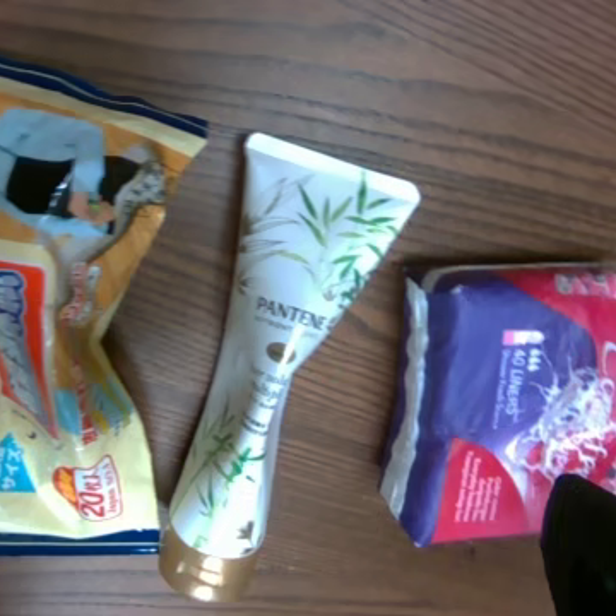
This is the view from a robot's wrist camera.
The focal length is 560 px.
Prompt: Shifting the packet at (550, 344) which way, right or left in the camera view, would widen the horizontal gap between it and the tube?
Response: right

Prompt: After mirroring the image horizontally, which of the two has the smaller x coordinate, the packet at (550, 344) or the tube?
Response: the packet

